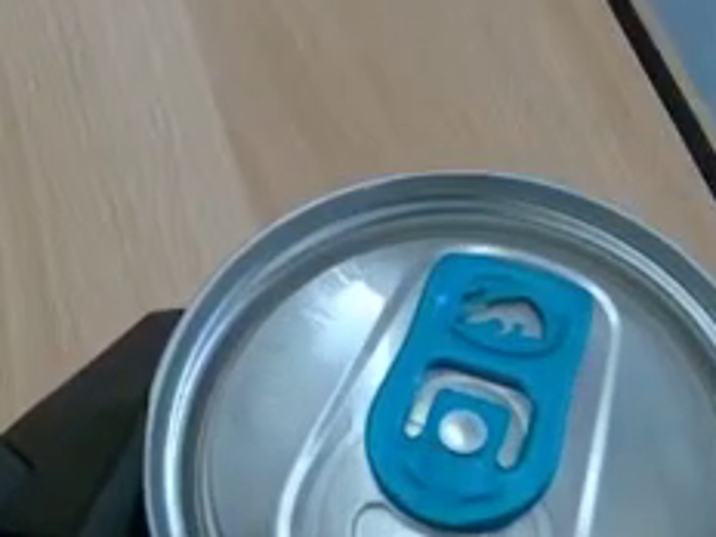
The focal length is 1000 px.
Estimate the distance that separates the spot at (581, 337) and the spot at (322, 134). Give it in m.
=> That's roughly 0.171 meters.
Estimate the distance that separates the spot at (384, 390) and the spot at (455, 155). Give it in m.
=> That's roughly 0.173 meters.
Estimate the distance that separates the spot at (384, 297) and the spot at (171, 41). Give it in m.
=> That's roughly 0.187 meters.
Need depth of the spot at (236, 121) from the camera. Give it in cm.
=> Its depth is about 24.8 centimeters.
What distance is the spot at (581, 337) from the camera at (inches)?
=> Depth: 3.3 inches.
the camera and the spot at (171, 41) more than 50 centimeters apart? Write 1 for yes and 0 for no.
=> 0
